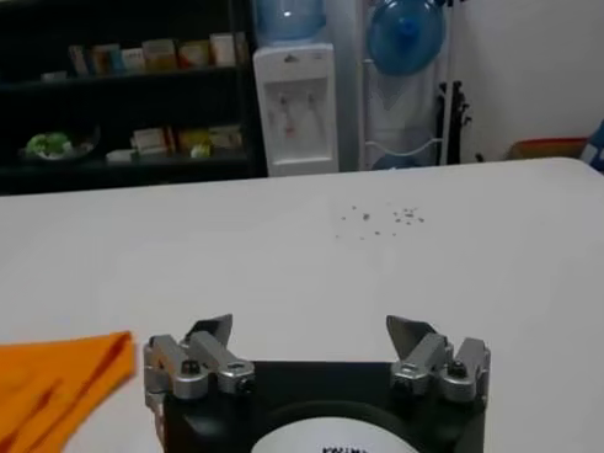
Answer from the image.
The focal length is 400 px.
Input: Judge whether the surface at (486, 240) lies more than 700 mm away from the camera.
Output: No
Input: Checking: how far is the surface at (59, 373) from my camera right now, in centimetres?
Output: 34.1
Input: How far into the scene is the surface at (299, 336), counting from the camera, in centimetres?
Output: 36.0
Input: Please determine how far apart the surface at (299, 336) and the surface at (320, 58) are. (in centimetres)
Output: 131.7
